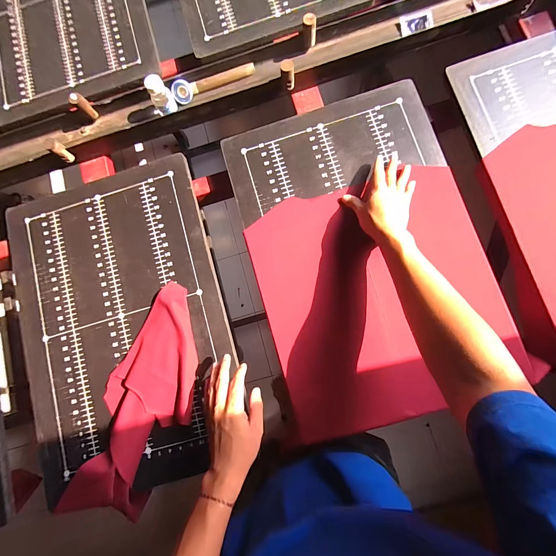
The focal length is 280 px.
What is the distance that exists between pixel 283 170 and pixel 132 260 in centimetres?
34.6

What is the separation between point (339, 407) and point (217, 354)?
23.4 cm

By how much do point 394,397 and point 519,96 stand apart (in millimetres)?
619

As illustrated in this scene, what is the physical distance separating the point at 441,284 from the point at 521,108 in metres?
0.446

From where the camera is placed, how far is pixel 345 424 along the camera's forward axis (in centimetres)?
47.6

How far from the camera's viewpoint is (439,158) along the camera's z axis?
1.755 ft

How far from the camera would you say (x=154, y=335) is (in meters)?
0.517

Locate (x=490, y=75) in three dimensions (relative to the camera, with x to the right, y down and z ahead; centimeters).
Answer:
(41.7, -39.8, 55.7)

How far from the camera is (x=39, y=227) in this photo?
0.592m

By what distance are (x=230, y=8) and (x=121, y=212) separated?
0.513 metres

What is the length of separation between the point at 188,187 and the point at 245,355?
0.979 metres

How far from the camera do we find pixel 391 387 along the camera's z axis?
47.5 centimetres

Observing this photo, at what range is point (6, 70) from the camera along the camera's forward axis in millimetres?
669

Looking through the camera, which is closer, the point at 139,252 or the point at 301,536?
the point at 301,536

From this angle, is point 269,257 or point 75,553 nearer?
point 269,257

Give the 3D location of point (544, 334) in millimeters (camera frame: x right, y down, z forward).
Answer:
(484, 102, 514)

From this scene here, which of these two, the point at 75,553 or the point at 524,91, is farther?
the point at 75,553

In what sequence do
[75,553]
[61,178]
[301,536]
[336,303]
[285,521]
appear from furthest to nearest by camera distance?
[61,178] > [75,553] > [336,303] > [285,521] > [301,536]

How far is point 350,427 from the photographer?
1.556 ft

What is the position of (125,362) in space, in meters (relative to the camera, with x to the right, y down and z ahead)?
(-0.289, 0.160, 0.535)

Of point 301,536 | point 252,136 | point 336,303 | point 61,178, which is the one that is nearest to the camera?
point 301,536

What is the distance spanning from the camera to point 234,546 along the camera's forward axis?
0.436 meters

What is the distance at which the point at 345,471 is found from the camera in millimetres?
476
